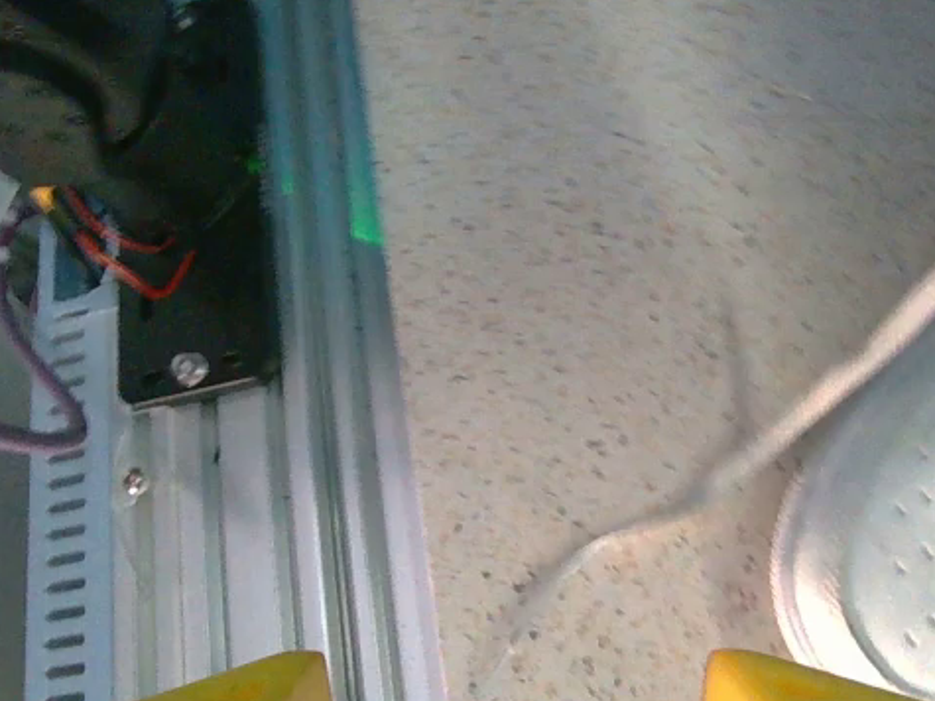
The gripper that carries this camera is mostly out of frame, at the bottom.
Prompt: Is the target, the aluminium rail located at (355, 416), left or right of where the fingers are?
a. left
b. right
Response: a

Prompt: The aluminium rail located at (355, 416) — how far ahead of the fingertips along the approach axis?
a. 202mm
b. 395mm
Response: a

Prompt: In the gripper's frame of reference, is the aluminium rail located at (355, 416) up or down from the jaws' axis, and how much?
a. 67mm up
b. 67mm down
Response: b

